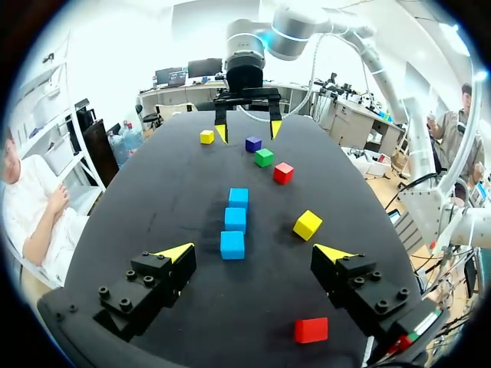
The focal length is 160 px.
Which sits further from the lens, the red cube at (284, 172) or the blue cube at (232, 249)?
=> The red cube.
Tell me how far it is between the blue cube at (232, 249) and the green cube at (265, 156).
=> Around 22.7cm.
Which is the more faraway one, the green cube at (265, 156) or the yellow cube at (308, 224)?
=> The green cube.
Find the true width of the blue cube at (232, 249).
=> Around 3.1cm.
